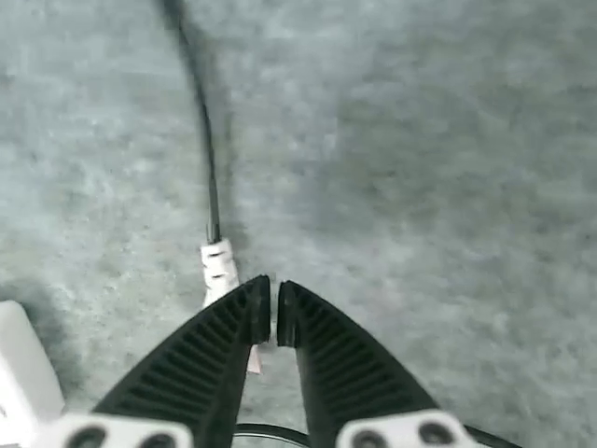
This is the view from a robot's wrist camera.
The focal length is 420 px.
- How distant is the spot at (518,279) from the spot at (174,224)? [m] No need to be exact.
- 0.12m
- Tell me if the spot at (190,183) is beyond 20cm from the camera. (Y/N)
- N
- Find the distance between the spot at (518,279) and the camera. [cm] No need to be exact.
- 15cm
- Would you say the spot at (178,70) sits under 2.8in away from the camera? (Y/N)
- N
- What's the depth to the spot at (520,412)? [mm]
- 173mm
